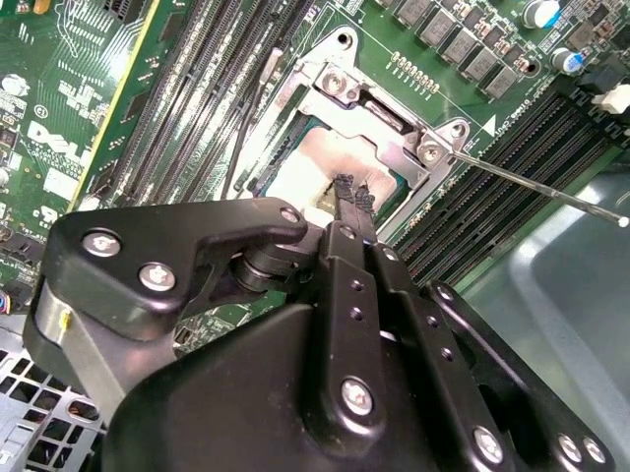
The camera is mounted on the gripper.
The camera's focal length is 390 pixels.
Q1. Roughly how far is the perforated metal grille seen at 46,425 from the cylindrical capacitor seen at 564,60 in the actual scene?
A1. 30.4 cm

